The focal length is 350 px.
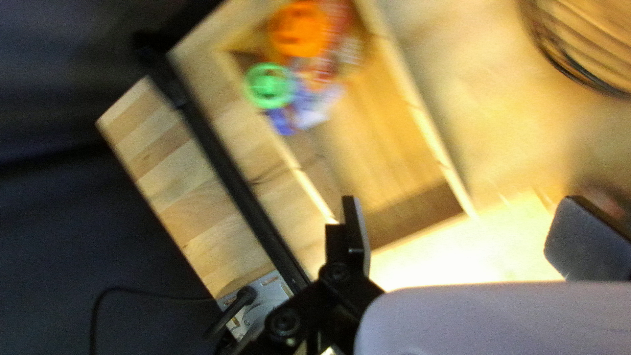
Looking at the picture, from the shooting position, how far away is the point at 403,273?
413mm

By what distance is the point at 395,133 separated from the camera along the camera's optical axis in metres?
0.37

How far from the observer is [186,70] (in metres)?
0.43

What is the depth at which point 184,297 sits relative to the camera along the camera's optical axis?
819mm

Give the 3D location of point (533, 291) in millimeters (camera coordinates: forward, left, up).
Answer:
(79, -50, -25)

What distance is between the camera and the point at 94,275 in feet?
2.27

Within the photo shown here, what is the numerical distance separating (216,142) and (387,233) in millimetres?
237

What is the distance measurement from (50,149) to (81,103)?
6.14 inches

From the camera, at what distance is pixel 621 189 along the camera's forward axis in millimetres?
327

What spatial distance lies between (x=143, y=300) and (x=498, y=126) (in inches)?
29.40

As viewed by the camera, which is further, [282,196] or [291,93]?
[282,196]

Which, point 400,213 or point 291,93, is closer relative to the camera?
point 291,93

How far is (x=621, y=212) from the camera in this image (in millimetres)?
332

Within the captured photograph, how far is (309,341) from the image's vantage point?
98 millimetres

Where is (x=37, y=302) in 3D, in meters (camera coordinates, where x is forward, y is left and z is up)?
(0.604, 0.484, -0.208)

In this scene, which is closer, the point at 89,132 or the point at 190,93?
the point at 190,93

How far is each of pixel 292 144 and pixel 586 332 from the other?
0.29 m

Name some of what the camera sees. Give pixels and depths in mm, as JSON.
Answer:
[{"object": "orange cap", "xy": [299, 30], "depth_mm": 213}, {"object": "green cap", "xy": [269, 85], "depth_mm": 238}]
